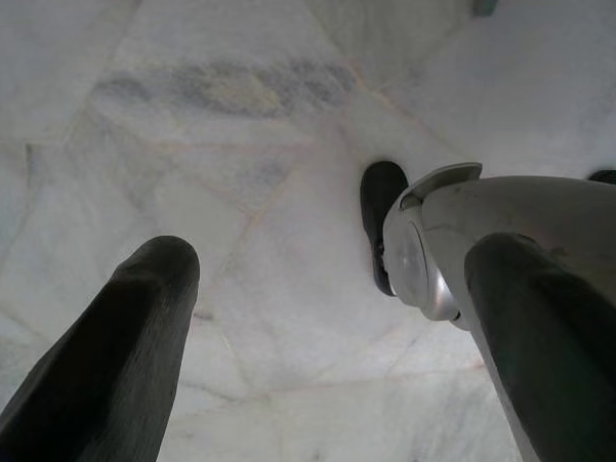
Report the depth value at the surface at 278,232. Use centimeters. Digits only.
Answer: 59.8
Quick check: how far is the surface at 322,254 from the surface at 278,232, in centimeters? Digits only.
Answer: 7.1
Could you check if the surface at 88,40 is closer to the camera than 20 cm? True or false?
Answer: false
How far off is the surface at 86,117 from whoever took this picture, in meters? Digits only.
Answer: 0.590
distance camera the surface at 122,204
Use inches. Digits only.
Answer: 23.8
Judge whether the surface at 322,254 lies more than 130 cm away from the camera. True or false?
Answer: false
